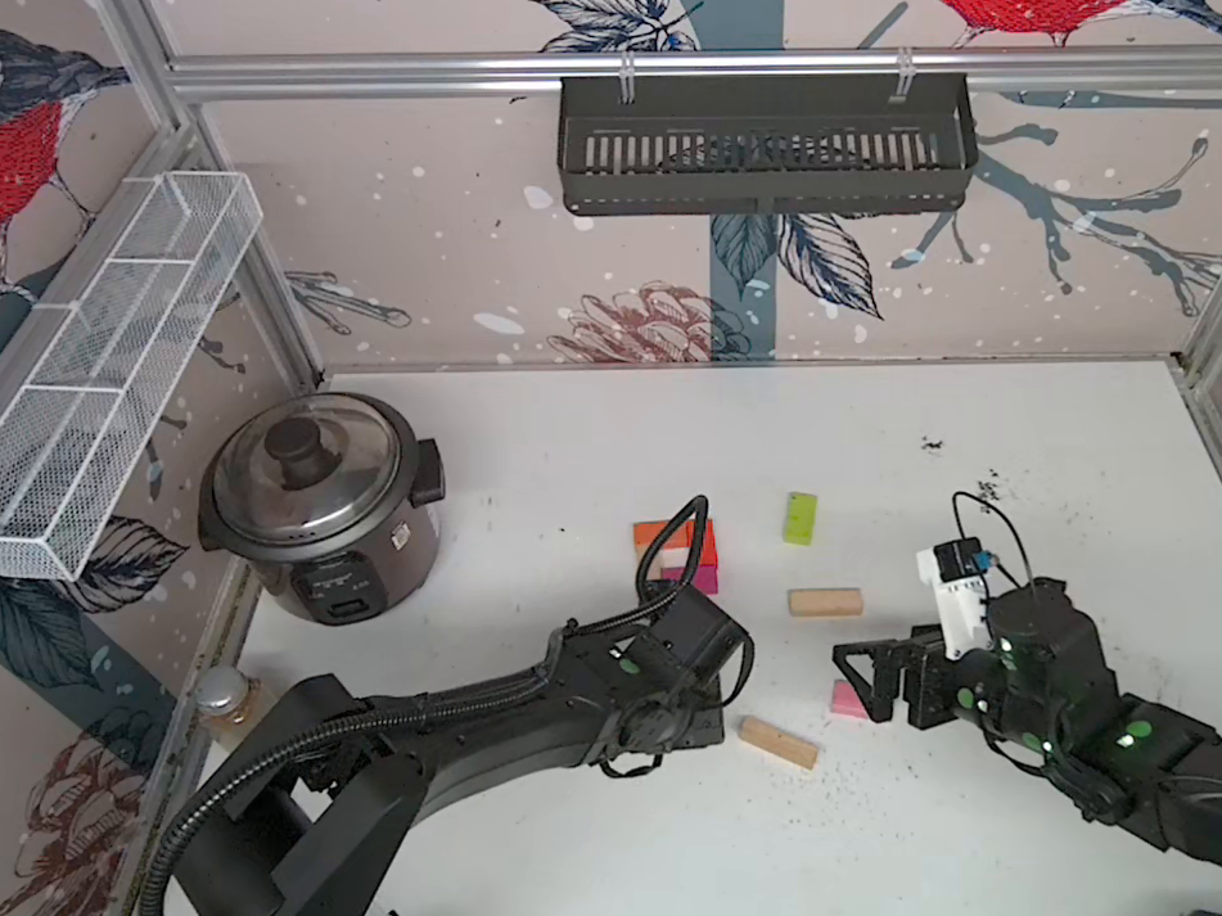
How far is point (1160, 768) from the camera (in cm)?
58.8
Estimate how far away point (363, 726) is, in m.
0.490
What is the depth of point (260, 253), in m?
1.122
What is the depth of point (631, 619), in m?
0.719
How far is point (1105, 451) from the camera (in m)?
1.145
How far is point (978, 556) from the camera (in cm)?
73.1
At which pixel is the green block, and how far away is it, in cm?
(801, 510), 109.0 cm
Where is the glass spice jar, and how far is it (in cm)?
(220, 689), 84.0 cm
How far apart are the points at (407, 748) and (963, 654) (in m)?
0.443
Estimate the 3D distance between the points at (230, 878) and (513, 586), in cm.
58.4
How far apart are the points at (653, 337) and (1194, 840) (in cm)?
86.3
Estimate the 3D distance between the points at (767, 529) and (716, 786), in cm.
29.7
